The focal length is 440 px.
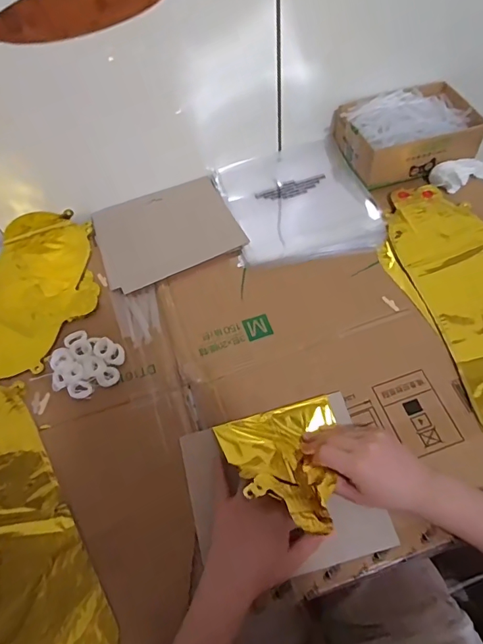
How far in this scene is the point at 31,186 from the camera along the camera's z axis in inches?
25.25

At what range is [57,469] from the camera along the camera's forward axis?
492 mm

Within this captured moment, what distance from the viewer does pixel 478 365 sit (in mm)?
517

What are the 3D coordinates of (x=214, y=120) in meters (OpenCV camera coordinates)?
(-0.041, -0.311, 0.676)

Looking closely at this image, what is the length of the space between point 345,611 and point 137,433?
14.01 inches

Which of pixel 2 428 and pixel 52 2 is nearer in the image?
pixel 52 2

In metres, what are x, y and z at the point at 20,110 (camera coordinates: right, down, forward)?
(-0.297, -0.284, 0.589)

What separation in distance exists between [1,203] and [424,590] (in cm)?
75.9

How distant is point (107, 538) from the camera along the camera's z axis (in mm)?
454

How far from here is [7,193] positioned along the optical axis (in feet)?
2.076

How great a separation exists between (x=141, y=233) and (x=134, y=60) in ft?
0.773

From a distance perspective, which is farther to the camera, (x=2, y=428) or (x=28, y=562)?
(x=2, y=428)

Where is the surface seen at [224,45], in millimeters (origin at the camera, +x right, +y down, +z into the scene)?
(-24, -383, 609)

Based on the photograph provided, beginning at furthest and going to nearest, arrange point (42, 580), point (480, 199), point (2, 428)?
point (480, 199), point (2, 428), point (42, 580)

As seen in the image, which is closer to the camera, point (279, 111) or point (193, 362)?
point (193, 362)

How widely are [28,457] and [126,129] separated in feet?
1.566

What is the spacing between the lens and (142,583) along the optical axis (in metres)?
0.437

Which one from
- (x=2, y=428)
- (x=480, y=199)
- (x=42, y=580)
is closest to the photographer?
(x=42, y=580)

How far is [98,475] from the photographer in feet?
1.589

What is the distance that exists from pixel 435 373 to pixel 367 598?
0.968 ft

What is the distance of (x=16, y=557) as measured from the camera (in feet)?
1.486

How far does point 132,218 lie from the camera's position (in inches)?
26.91
